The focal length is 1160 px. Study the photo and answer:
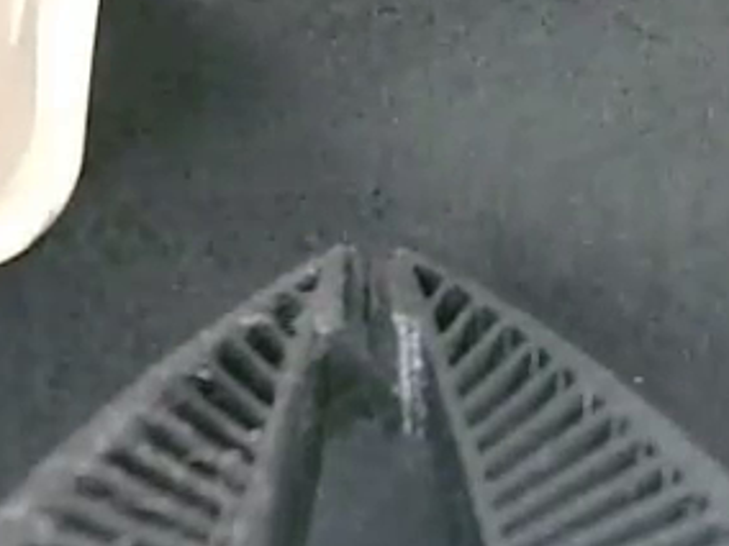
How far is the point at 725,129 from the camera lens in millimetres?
176

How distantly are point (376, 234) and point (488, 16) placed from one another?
4.0cm

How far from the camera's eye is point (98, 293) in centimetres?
15.7

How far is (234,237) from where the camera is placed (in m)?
0.161

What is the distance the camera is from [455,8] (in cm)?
17.5

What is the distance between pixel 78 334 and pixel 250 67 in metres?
0.044

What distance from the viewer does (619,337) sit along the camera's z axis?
165 mm

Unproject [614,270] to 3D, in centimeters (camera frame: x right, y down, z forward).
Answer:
(3.6, 0.0, 16.8)

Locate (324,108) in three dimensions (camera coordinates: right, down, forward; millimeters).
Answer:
(-6, -24, 168)

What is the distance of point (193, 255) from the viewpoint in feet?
0.524

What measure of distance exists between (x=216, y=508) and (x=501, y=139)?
88 millimetres

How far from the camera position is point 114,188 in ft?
0.527

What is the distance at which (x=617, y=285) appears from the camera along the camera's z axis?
16.7 cm

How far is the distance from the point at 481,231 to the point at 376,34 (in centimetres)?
3.4

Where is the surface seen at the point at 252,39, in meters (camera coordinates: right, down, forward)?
(-0.016, -0.034, 0.169)

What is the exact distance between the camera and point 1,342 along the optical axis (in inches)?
6.05
